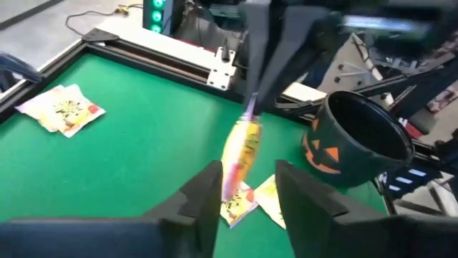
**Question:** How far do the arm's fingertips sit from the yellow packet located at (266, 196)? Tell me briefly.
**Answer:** I estimate 12.5 inches.

